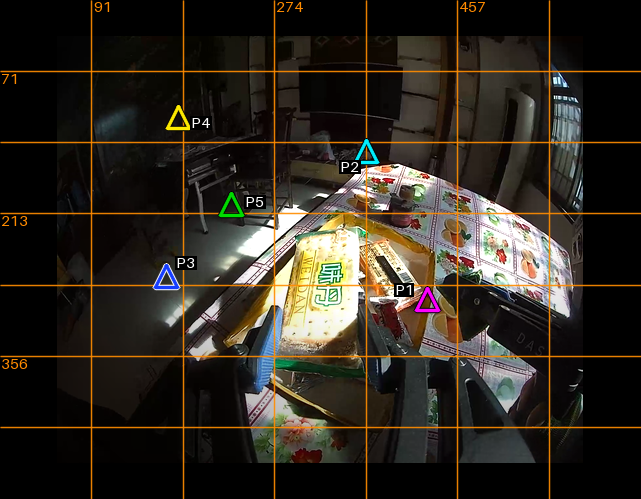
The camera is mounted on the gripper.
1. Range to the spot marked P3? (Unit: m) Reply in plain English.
The camera is separated from the spot marked P3 by 1.29 meters.
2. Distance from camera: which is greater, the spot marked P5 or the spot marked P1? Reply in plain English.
Comparing how far the spot marked P5 and the spot marked P1 are from the camera, the farther is the spot marked P5.
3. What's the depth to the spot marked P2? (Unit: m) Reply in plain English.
The camera depth at the spot marked P2 is 2.21 meters.
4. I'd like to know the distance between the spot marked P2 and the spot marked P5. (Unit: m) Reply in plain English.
The direct distance between the spot marked P2 and the spot marked P5 works out to 1.74 meters.
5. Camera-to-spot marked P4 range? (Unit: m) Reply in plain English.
Looking through the camera, the spot marked P4 is about 1.79 meters away.
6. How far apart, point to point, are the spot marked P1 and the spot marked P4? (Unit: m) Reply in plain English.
In the real scene, the spot marked P1 and the spot marked P4 are separated by 3.31 meters, point to point.
